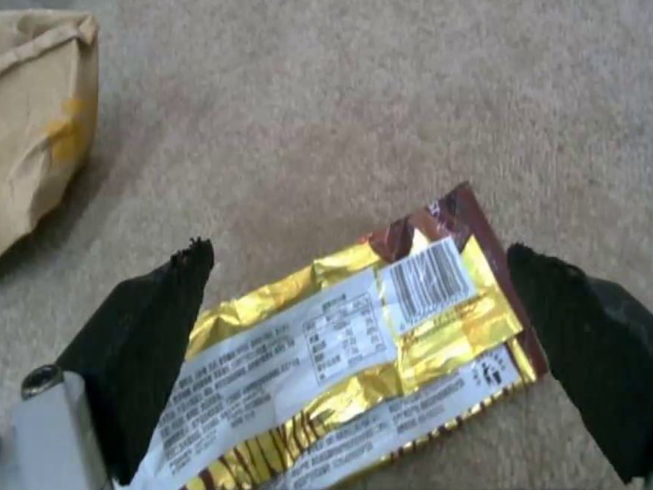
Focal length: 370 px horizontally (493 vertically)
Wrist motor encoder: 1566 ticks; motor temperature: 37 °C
Please compare the spot at (497,170) and the spot at (570,286) and say which is nearer to the camera. Answer in a sentence. Answer: When the spot at (497,170) and the spot at (570,286) are compared by distance to the camera, the closer is the spot at (570,286).
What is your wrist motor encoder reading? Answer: My wrist motor encoder reads 1566 ticks.
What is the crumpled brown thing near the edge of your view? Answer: It looks like a brown paper bag.
how far behind the wrapper at pixel (347,345), depth-wise, is the spot at (244,79)? Answer in a sentence. Answer: The spot at (244,79) is more remote from the camera than the wrapper at pixel (347,345) by 4 in.
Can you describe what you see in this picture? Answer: Shiny gold, brown and white packaging with printed text lies on a greyish-beige surface between my two black gripper fingers, with a crumpled brown paper item at the upper left.
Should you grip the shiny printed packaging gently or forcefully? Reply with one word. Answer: Gently
Depth estimate for the paper bag at pixel (25,120), please. Answer in a sentence. Answer: The estimated depth of the paper bag at pixel (25,120) from the camera is 8 in.
